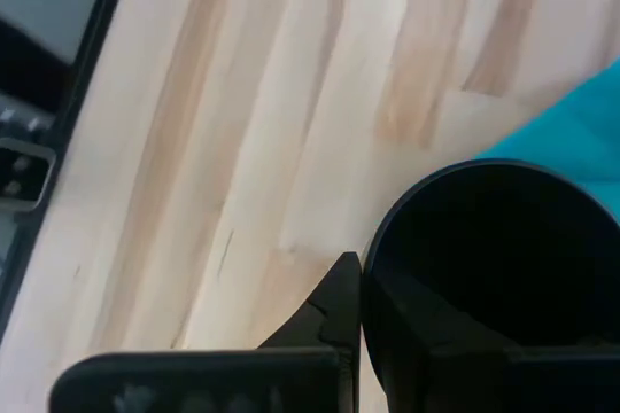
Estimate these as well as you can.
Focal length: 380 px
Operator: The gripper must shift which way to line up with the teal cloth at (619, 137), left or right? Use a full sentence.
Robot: Relative to the end effector, the teal cloth at (619, 137) falls on the right.
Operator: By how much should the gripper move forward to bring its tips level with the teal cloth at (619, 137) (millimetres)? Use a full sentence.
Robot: Only counting the approach direction, the teal cloth at (619, 137) is forward of the fingertip plane by 141 mm.
